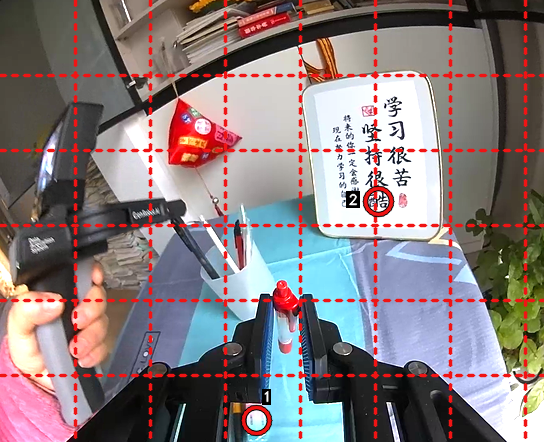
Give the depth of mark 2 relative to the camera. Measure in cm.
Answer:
That's 32.8 cm.
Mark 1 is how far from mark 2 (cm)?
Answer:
Close to 32.0 cm.
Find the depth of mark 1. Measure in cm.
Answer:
Around 19.7 cm.
